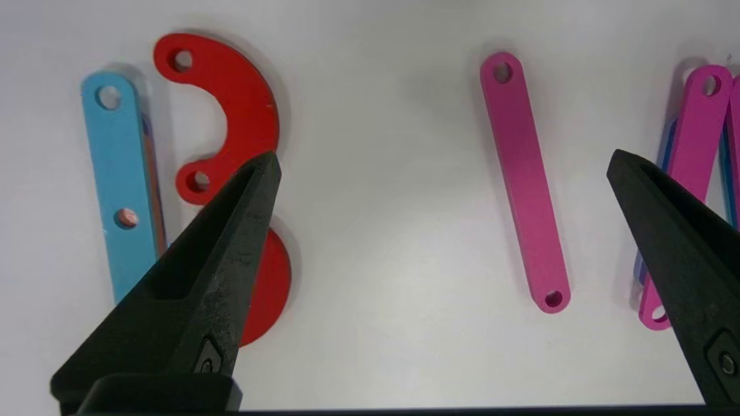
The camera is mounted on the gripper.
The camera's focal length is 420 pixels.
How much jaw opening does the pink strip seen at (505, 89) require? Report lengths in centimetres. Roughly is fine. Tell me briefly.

roughly 2 centimeters

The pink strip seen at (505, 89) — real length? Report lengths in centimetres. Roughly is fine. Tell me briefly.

It comes to about 13 centimeters.

